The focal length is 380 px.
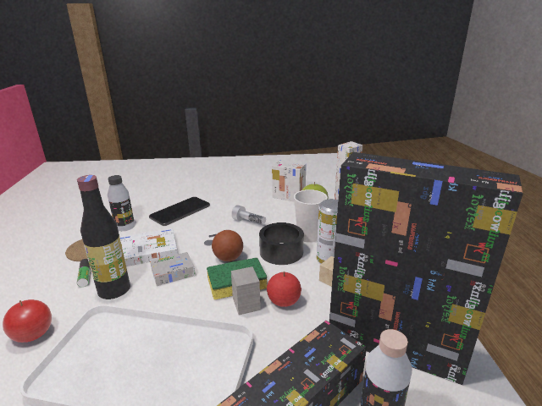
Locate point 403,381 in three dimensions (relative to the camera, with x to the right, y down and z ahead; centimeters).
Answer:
(15.1, 20.4, 43.3)

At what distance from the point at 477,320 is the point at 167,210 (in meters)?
0.76

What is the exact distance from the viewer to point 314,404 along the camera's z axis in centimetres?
45.5

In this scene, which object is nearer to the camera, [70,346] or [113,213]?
[70,346]

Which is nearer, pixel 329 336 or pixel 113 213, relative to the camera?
pixel 329 336

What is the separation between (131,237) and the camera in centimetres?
86.2

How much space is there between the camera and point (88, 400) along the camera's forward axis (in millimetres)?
517

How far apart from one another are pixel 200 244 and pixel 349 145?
1.365 feet

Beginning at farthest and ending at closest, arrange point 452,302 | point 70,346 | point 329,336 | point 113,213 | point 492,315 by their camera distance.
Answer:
1. point 492,315
2. point 113,213
3. point 70,346
4. point 329,336
5. point 452,302

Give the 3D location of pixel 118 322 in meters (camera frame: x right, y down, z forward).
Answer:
(-0.260, 0.204, 0.647)

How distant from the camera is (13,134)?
1193mm

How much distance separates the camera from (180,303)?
2.275 feet

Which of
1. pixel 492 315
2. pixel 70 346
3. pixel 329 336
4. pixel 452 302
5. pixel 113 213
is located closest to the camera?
pixel 452 302

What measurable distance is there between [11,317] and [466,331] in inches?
26.04

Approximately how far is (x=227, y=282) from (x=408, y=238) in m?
0.35

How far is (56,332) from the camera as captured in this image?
632 mm

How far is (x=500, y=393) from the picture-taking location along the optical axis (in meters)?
0.52

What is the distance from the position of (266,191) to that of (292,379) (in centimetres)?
70.2

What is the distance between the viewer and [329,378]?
46.9 cm

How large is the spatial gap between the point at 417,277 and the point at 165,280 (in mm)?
469

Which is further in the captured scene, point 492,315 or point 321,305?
point 492,315

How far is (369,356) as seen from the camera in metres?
0.46

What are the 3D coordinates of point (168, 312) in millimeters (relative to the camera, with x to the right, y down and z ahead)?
(-181, 194, 672)
